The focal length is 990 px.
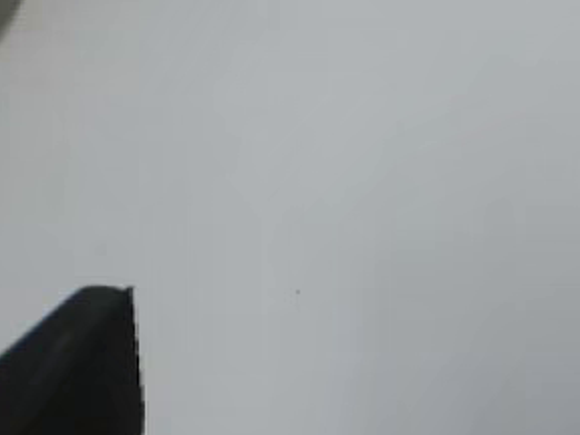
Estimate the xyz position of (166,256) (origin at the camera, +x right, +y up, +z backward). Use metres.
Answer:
(-0.045, -0.014, -0.373)

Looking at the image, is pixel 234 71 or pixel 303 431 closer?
pixel 303 431

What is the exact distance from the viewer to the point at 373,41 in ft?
1.354

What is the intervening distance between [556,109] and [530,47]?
3.4 centimetres

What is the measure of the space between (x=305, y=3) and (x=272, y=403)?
0.597 ft

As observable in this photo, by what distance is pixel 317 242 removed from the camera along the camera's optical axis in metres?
0.366

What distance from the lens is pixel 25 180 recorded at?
40.2 centimetres

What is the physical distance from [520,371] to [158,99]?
18.6 cm

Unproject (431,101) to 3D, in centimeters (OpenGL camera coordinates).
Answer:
(5.7, 4.6, -39.2)

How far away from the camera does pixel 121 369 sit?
11.7cm

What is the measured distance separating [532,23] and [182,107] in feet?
0.493

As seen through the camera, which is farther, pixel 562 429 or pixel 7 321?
pixel 7 321

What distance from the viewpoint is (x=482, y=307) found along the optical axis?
1.122 feet

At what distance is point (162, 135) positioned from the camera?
40.4 cm

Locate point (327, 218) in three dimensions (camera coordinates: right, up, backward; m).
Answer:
(0.014, 0.000, -0.371)

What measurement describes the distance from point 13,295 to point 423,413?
15.6 cm

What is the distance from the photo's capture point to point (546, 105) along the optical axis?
382 millimetres

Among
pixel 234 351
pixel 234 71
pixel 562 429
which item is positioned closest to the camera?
pixel 562 429

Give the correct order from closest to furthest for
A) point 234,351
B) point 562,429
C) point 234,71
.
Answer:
point 562,429, point 234,351, point 234,71

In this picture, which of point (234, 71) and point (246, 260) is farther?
point (234, 71)

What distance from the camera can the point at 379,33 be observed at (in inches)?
16.33

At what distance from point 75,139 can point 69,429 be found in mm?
318

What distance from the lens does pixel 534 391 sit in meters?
0.324
